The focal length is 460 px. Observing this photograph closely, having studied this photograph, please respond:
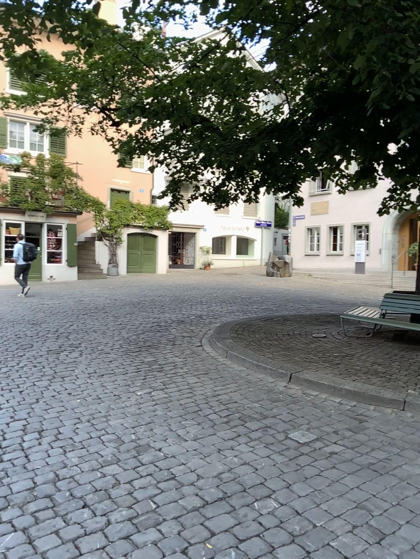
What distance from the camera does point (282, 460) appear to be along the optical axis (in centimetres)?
312

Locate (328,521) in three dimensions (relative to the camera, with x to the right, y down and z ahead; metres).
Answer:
(0.62, 1.29, 2.45)

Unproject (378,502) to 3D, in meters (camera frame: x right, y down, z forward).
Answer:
(0.95, 1.28, 2.64)

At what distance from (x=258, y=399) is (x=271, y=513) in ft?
6.02

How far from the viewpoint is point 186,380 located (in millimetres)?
4922

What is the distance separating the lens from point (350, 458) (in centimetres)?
317

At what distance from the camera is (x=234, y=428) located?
145 inches

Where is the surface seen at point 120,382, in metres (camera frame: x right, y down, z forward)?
(-0.94, 1.08, 4.81)

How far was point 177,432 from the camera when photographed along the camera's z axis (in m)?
3.57

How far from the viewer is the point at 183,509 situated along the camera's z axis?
255 cm

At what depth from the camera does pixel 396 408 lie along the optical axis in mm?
4125

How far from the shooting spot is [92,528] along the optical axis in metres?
2.38

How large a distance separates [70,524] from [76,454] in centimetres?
79

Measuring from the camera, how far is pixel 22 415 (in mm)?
3920
